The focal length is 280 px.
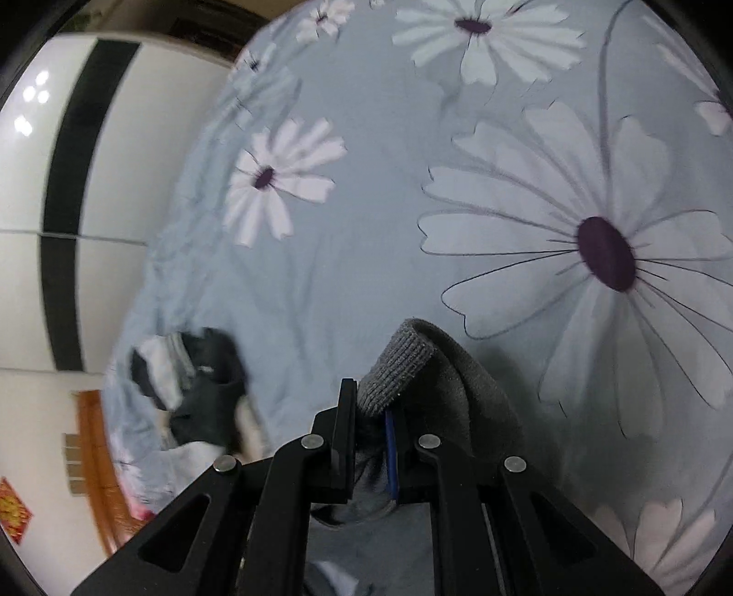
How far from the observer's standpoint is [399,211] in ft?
0.56

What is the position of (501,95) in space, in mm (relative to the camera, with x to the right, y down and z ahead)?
(84, -134, 117)

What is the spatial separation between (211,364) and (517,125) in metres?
0.40

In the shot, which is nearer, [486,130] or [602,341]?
[602,341]

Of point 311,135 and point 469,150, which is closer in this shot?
point 469,150

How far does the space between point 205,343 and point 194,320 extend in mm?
91

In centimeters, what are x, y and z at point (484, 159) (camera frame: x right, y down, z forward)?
(6.8, -8.8, 13.1)

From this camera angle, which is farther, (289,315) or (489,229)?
(289,315)

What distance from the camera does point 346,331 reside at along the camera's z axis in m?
0.20

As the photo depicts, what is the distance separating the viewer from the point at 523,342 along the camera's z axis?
4.95 inches

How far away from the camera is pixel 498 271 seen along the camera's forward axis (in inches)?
5.23

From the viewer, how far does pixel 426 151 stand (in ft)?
0.50

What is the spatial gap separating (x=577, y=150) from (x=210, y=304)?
1.418 ft

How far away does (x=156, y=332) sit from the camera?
0.50 meters

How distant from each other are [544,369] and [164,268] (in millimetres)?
677

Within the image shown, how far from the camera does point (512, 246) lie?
12.7cm

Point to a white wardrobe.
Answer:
[115, 184]

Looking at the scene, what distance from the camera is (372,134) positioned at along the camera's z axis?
0.18 metres
